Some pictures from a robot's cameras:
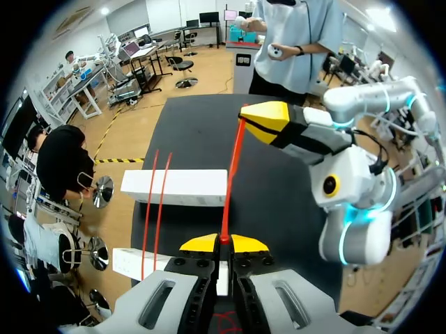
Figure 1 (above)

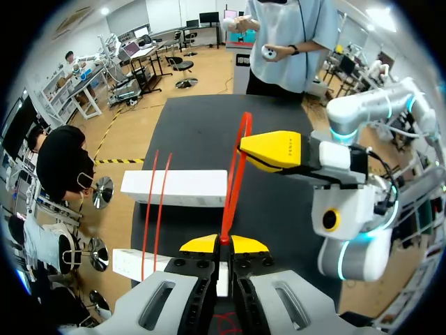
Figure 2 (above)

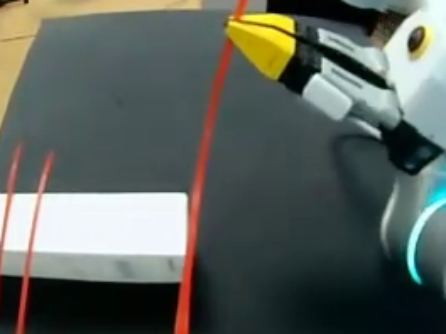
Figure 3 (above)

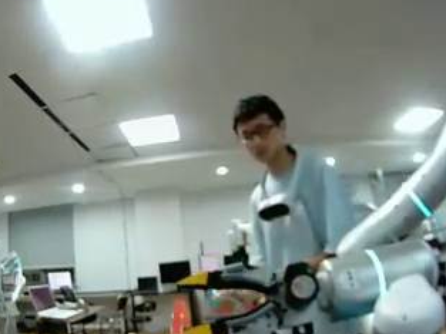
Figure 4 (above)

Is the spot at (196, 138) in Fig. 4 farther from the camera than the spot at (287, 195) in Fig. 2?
yes
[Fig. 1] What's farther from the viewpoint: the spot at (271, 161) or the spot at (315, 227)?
spot at (271, 161)
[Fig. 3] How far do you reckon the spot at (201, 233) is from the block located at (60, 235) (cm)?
18.2
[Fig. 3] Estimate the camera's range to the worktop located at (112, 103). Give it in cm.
53.1
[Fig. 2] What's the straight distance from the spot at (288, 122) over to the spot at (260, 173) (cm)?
29.3
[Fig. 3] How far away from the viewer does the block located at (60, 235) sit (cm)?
30.1
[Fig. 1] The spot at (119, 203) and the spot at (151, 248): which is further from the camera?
spot at (119, 203)
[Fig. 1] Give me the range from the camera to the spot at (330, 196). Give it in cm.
14.1
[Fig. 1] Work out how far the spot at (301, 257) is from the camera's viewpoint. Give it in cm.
33.7
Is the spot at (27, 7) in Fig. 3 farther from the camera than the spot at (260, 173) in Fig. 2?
yes
